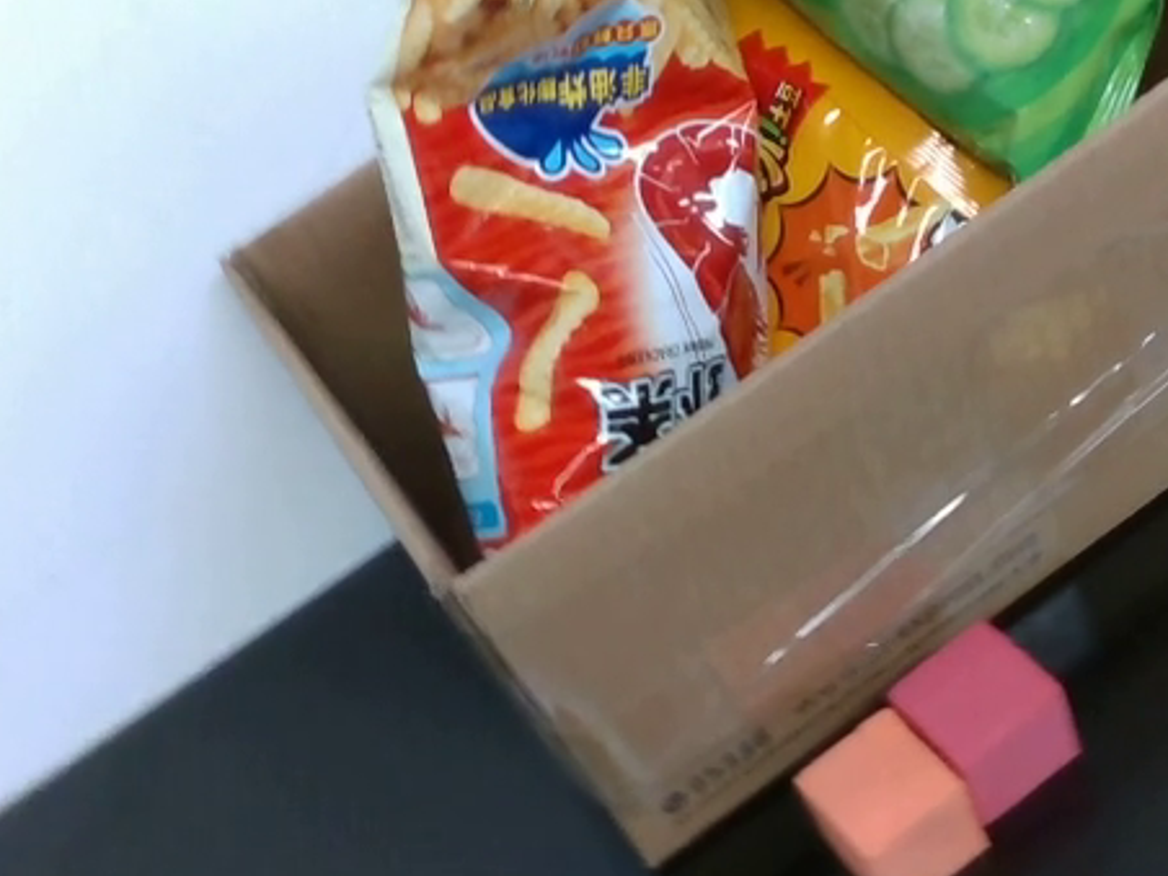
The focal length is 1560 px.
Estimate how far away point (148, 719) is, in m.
0.629
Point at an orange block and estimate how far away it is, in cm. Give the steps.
Position in the image: (892, 810)
Endpoints: (839, 853), (947, 769)
Apparent span = √((947 − 839)² + (853 − 769)²) = 137 px
True span ≈ 4.1 cm
Depth = focal length × true span ÷ apparent span = 1560 × 4.1 ÷ 137 = 46.7 cm
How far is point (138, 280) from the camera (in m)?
0.544
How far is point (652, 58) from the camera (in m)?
0.435
